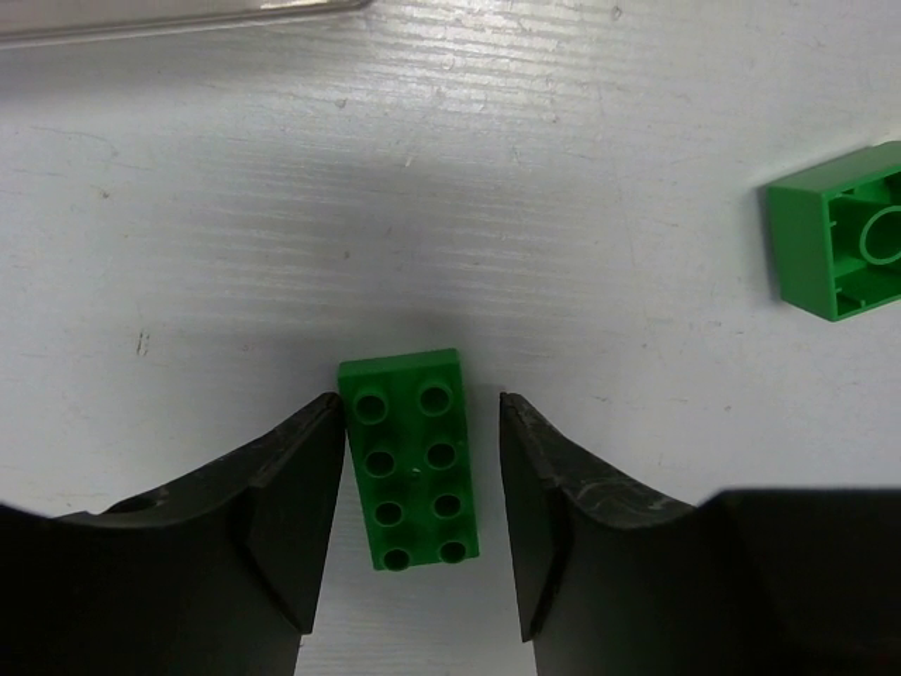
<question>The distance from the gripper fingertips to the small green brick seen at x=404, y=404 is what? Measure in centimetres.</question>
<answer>Approximately 0.8 cm</answer>
